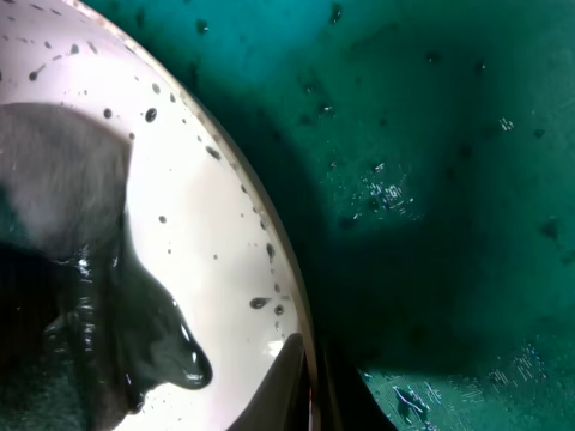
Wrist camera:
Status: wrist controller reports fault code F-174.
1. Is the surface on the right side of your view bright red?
No, the surface on the right is teal green.
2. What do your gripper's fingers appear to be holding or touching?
My dark fingertips are at the rim of a white, dish-like object and appear to straddle it.
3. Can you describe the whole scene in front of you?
A white, curved dish-like object with dark specks fills the left side, with something dark and wet-looking inside it. To the right is a shiny teal-green surface with dark spots and bright reflections. Two dark, pointed gripper tips reach in from the bottom edge near the rim.
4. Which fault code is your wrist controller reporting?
The wrist controller is reporting fault code F-174.
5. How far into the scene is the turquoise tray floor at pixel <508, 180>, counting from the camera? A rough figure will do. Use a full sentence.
In camera coordinates, the turquoise tray floor at pixel <508, 180> has a depth of 7 centimetres.
